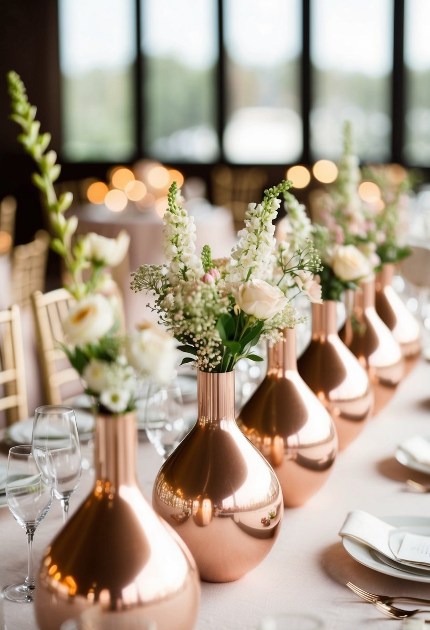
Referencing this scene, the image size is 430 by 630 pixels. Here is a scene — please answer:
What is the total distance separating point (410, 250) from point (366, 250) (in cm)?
30

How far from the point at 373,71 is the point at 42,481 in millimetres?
8269

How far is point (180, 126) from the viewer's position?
30.9 ft

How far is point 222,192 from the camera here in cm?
918

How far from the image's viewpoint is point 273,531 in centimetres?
112

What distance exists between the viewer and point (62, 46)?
31.6 feet

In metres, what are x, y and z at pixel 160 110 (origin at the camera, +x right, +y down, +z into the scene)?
(-0.69, -2.58, 9.51)

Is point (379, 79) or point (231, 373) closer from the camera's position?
point (231, 373)

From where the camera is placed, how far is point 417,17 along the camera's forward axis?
8227 mm

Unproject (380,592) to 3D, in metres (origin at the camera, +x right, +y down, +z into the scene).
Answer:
(0.24, 0.40, 1.10)

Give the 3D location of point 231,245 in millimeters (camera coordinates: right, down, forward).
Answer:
(137, -595, 6441)

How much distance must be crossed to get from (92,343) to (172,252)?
0.28 meters

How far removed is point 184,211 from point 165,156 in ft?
28.5

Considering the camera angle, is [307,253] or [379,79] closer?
[307,253]

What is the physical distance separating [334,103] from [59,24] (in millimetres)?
3657

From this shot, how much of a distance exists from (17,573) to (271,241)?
2.09 feet

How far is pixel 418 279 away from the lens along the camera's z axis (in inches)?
101

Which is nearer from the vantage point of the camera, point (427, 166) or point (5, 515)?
point (5, 515)

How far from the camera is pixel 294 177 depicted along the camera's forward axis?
888 cm

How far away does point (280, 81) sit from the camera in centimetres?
900

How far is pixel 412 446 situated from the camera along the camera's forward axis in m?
1.60

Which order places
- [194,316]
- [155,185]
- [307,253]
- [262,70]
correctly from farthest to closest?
1. [262,70]
2. [155,185]
3. [307,253]
4. [194,316]

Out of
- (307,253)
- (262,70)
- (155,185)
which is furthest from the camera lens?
(262,70)
